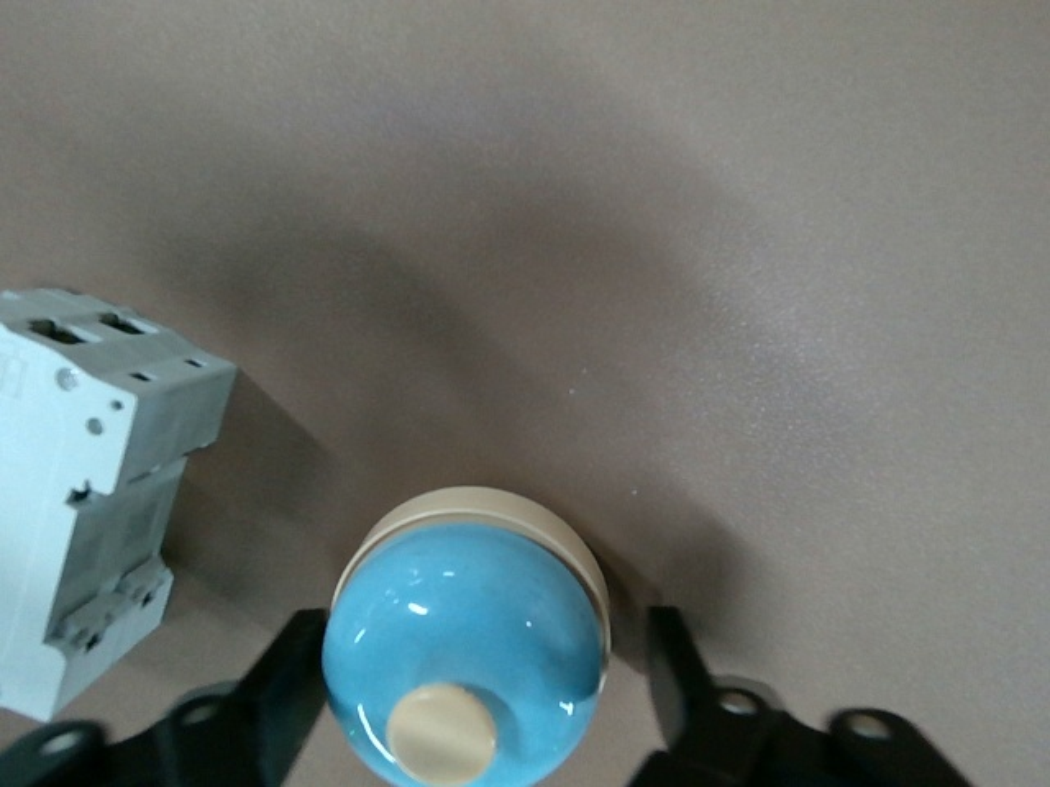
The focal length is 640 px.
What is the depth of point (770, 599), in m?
0.146
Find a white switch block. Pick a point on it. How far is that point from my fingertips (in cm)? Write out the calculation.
Where the fingertips would meet: at (486, 627), depth ≈ 16.4 cm
White switch block: at (110, 397), depth ≈ 11.1 cm
Ahead = object depth − fingertip depth = 11.1 − 16.4 = -5.3 cm
Right of the fingertips ≈ -6.3 cm
Down from the fingertips ≈ -5.9 cm
Total distance = √(ahead² + right² + down²) = √((-5.3)² + (-6.3)² + (-5.9)²) = 10.1 cm
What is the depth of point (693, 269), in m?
0.133
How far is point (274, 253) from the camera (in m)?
0.138
